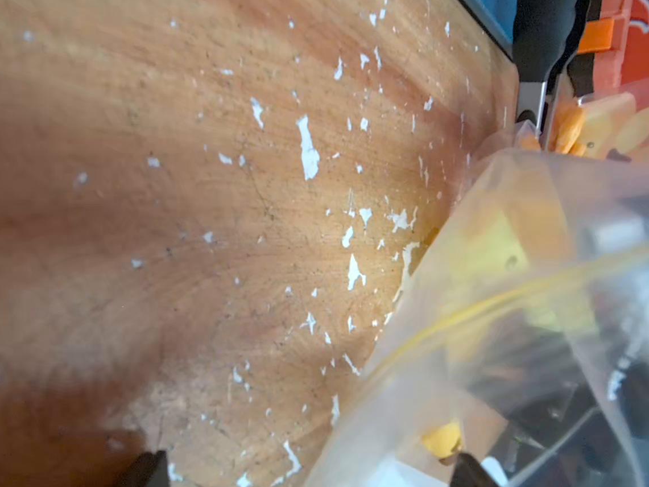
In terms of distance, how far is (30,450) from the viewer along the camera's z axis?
0.073 meters

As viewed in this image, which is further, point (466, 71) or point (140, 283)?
point (466, 71)

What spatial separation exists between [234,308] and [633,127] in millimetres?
494

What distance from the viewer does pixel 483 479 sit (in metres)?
0.083

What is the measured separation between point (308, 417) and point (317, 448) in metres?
0.017

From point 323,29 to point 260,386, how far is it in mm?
114

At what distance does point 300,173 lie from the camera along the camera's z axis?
0.426ft

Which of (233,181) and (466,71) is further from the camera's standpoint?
(466,71)

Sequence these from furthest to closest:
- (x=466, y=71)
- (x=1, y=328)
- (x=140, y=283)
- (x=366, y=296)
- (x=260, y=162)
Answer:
(x=466, y=71) → (x=366, y=296) → (x=260, y=162) → (x=140, y=283) → (x=1, y=328)

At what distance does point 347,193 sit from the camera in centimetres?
15.3

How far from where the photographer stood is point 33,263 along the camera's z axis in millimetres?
71

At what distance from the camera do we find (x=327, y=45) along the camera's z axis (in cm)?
13.5

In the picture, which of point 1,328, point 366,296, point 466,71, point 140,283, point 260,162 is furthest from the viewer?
point 466,71

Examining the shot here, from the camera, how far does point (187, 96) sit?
94 mm

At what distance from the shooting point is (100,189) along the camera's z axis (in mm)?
80

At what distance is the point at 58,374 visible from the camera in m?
0.076

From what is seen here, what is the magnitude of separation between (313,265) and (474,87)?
18.5 cm

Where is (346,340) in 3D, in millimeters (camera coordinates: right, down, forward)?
(9, 38, 161)

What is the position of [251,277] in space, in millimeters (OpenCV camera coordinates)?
(-22, 10, 116)

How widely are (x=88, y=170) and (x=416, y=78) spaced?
157 millimetres

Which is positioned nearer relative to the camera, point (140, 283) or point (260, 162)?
point (140, 283)

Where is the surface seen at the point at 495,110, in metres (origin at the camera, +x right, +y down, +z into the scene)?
(0.129, -0.094, 0.298)
